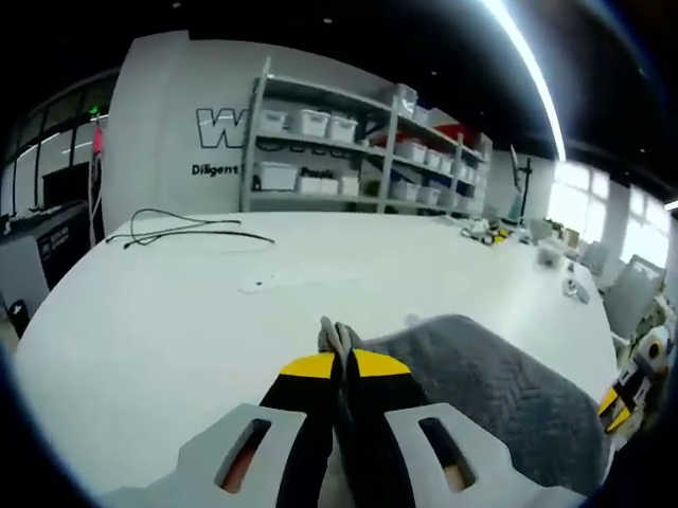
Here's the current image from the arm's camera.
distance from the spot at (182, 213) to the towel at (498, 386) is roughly 3.01 meters
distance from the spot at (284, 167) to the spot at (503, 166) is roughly 5.47 meters
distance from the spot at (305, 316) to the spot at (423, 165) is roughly 3.33 meters
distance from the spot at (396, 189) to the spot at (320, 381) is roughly 3.58 meters
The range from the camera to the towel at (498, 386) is 0.17 meters.
